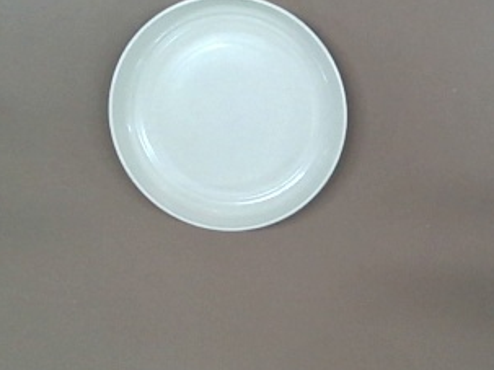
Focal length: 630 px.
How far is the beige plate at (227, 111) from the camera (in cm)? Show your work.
Actual size: about 20.1 cm
Edges: (108, 113), (348, 113)
Size in pixels = 348 - 108 = 240 px
Distance from the camera = focal length * actual size / size in pixels = 630 * 20.1 / 240 = 52.8 cm
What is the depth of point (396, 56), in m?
0.54
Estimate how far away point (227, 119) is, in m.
0.55
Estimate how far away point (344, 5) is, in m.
0.53
